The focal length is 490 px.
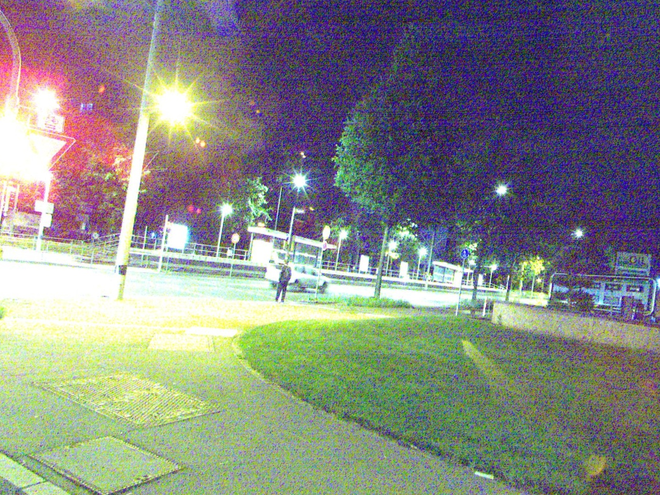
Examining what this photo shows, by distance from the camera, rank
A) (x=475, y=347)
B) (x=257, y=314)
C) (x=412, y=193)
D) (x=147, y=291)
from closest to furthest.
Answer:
(x=475, y=347) < (x=257, y=314) < (x=147, y=291) < (x=412, y=193)

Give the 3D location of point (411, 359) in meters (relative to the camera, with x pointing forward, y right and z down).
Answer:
(6.38, 1.10, 1.43)

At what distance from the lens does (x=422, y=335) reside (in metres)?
7.57

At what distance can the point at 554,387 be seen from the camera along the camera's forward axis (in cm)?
532

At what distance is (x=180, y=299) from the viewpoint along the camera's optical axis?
16.3 metres

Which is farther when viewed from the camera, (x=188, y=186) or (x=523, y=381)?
(x=188, y=186)

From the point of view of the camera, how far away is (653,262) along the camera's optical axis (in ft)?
181

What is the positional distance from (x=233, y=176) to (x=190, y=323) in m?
47.9

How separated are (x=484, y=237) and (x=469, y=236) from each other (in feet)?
13.5

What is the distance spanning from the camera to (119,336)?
26.8 ft

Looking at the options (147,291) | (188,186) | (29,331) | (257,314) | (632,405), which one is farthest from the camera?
(188,186)

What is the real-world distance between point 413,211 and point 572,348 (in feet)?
56.9

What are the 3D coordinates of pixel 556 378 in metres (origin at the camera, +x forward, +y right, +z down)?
(5.57, 2.70, 1.50)

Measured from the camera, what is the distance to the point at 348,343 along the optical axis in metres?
7.62

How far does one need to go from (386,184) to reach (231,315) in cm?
1250

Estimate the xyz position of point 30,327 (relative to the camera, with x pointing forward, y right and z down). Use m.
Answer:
(8.34, -4.85, 1.27)

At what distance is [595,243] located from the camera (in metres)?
58.0

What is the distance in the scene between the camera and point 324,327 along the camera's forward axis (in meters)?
9.65

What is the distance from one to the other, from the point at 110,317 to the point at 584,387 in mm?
8734

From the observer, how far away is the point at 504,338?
22.8 feet

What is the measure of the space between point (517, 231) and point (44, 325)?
31419 mm

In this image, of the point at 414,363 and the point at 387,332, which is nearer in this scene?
the point at 414,363

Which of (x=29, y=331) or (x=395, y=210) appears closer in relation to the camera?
(x=29, y=331)
